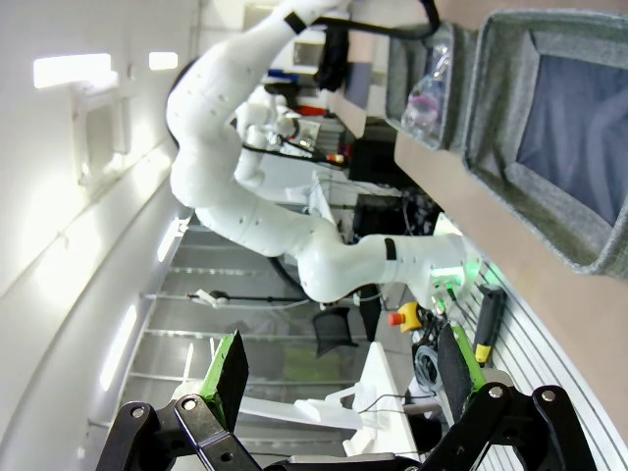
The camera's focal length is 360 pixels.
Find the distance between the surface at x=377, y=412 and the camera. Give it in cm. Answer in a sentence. The camera is separated from the surface at x=377, y=412 by 101.8 centimetres.
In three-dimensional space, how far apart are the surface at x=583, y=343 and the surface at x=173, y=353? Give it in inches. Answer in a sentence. A straight line from the surface at x=583, y=343 to the surface at x=173, y=353 would be 135.2 inches long.
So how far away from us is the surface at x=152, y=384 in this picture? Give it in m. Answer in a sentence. In this image, the depth of the surface at x=152, y=384 is roughly 2.821 metres.
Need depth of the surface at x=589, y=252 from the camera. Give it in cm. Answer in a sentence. The range from the camera to the surface at x=589, y=252 is 29.0 centimetres.
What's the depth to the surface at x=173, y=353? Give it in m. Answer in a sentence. The surface at x=173, y=353 lies at roughly 3.172 metres from the camera.
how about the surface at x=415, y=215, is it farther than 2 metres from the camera yes
